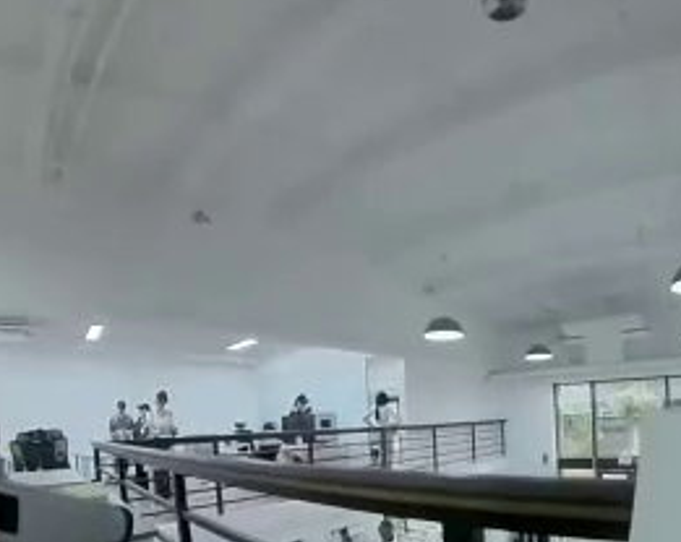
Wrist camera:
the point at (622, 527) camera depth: 0.30 m
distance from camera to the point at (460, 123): 3.61 m
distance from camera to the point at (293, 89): 3.55 m
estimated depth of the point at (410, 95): 3.44 m
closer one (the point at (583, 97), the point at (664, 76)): the point at (664, 76)
